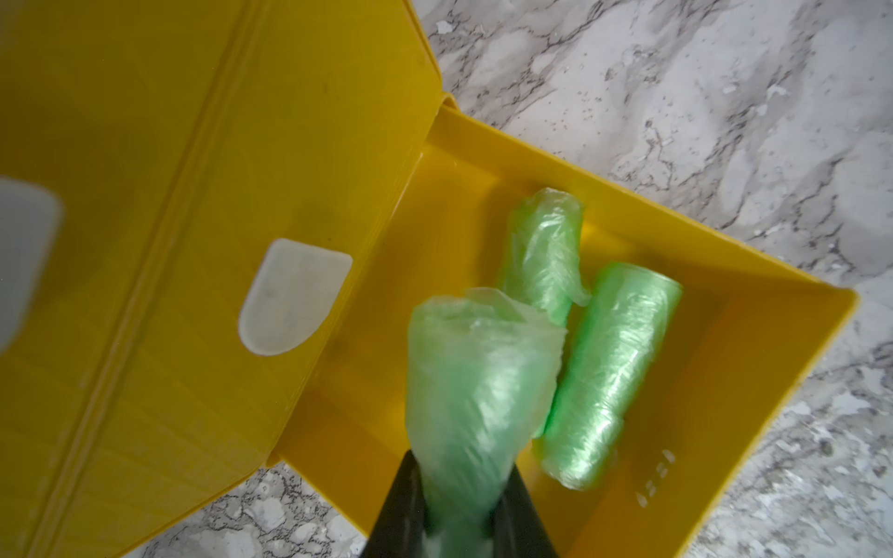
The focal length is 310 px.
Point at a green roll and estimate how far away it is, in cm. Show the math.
Location: (624, 322)
Edge pixels: (558, 480), (646, 269)
Size in pixels = √((646 − 558)² + (480 − 269)²) = 229 px
Physical size ≈ 10.1 cm
Depth = focal length × physical size / size in pixels = 310 × 10.1 / 229 = 13.7 cm
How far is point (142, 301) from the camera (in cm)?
7.1
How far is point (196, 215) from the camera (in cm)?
7.2
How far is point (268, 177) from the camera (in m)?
0.082
